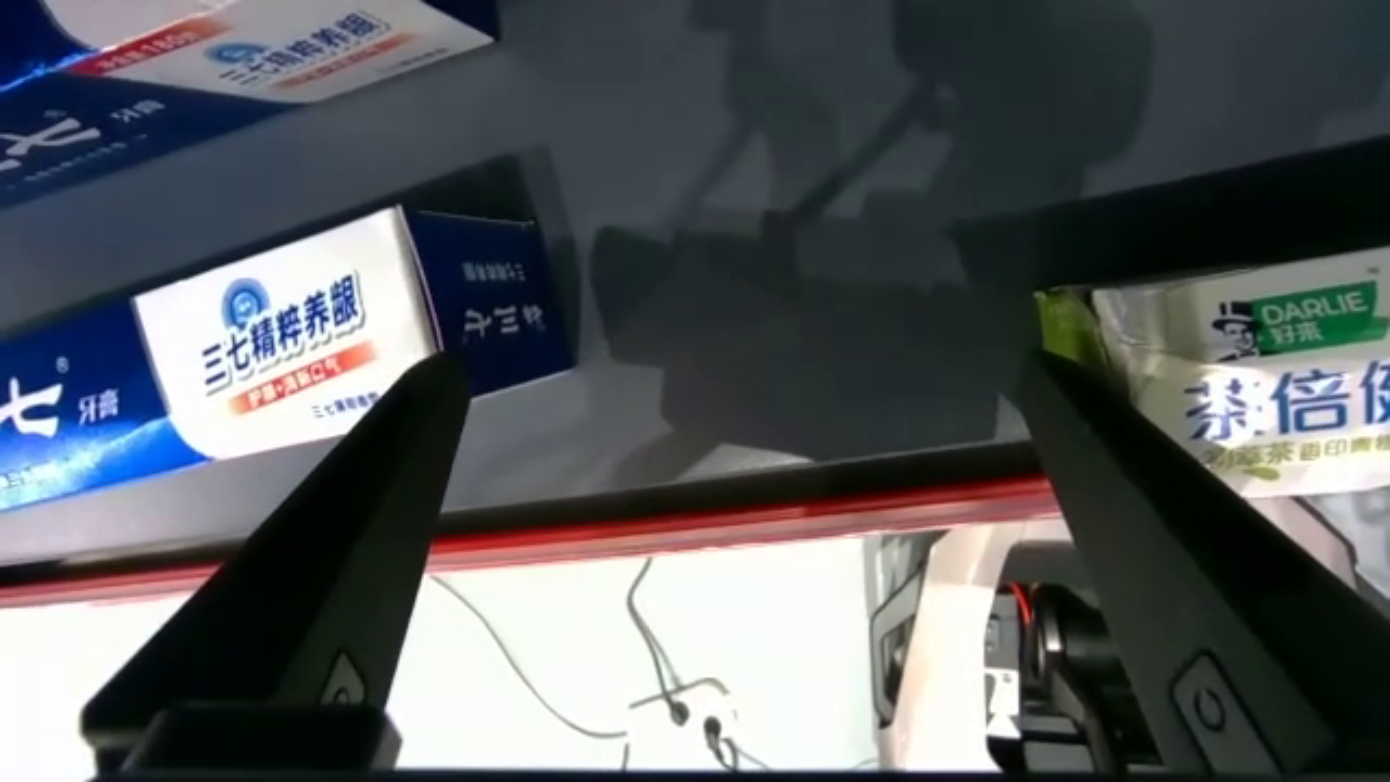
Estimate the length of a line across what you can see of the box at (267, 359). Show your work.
Real span: about 3.8 cm
Endpoints: (240, 262), (291, 444)
Span in pixels = sqrt((291 - 240)^2 + (444 - 262)^2) = 189 px
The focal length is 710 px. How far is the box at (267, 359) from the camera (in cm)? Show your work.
Distance from the camera = focal length * real span / span in pixels = 710 * 3.8 / 189 = 14.3 cm
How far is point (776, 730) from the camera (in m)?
1.14
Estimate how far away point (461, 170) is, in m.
0.19
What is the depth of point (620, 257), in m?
0.18
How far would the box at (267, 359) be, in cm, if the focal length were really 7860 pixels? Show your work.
Distance from the camera = focal length * real span / span in pixels = 7860 * 3.8 / 189 = 158.0 cm
